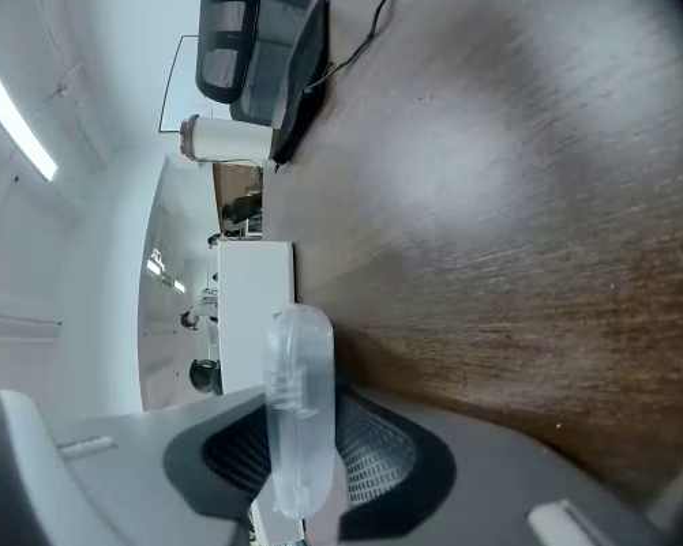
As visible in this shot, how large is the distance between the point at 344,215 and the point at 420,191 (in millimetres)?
59

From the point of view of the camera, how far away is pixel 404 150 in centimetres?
7.7

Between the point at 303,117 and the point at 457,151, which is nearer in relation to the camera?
the point at 457,151

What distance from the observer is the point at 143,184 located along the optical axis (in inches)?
81.49

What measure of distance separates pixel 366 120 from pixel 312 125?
0.103 meters

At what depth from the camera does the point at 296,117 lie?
17.0 cm

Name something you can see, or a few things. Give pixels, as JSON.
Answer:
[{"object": "clear plastic case", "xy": [297, 396]}]

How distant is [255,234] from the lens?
3.579m

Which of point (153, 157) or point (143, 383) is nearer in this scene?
point (143, 383)

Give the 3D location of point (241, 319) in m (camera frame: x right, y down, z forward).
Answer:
(-0.096, 0.045, 0.181)

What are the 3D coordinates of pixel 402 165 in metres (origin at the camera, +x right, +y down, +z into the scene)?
(0.025, -0.043, 0.078)

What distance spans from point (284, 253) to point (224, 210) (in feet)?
7.877

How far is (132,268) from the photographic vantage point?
5.963 ft

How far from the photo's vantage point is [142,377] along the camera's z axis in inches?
63.65

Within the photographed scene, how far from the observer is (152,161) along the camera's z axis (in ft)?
7.150

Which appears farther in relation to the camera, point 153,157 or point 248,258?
point 153,157

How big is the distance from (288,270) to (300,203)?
2.80 inches

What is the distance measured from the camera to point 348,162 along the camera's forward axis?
0.385 ft
